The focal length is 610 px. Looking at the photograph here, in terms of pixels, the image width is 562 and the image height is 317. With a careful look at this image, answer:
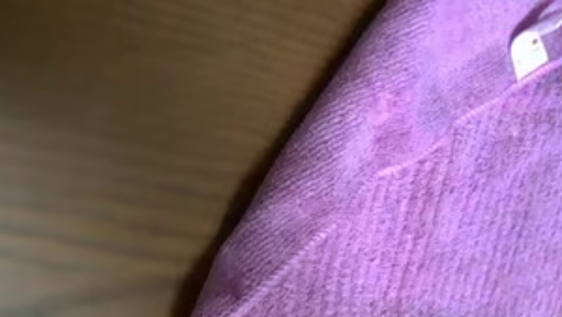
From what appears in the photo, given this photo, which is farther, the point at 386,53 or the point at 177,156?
the point at 386,53

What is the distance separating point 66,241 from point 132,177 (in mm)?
31

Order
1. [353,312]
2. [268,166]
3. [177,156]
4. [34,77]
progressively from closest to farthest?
[34,77] < [177,156] < [268,166] < [353,312]

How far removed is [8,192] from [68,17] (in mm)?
58

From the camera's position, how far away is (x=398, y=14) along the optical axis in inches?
9.22

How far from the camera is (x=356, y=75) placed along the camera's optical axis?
0.761ft

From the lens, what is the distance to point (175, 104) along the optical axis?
207 millimetres

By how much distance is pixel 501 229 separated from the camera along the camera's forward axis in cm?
31.4

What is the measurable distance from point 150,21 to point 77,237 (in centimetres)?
7.6

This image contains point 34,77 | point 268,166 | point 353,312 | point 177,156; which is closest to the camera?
point 34,77

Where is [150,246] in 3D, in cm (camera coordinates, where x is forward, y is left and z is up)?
(21.7, 4.7, -3.2)

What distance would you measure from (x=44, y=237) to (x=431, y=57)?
16.4 cm

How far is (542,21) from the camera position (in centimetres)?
28.5

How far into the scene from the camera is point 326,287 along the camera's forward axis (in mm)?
263

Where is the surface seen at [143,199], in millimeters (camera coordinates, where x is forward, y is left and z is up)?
(211, 49, -14)

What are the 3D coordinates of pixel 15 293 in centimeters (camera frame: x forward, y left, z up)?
(19.6, 8.8, -4.5)

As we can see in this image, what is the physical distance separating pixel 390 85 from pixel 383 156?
0.101 feet

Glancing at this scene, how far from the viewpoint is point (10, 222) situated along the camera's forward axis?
0.618 ft

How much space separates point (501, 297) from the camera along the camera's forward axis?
0.330m

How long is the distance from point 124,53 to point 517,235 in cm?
22.7

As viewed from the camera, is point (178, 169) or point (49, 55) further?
point (178, 169)

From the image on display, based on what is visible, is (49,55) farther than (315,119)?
No

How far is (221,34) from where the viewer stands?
209 mm
